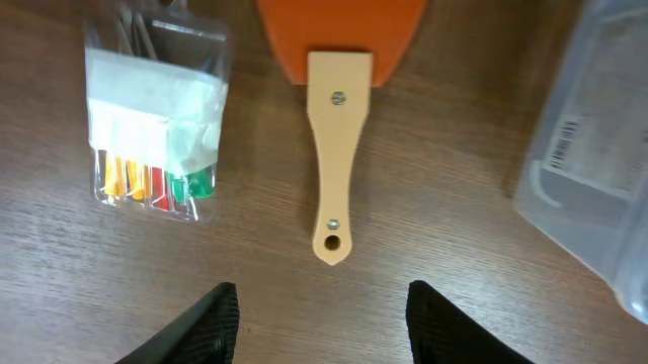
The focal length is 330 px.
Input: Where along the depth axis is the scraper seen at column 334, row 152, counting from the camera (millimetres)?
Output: 192 mm.
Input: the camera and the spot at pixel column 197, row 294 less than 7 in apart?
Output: No.
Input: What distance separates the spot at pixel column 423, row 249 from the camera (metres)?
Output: 0.231 m.
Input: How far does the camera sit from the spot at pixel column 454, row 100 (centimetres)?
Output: 20.2 cm.
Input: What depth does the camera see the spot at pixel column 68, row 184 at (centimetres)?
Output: 20.9 cm.
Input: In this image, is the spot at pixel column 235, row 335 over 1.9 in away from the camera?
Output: Yes.
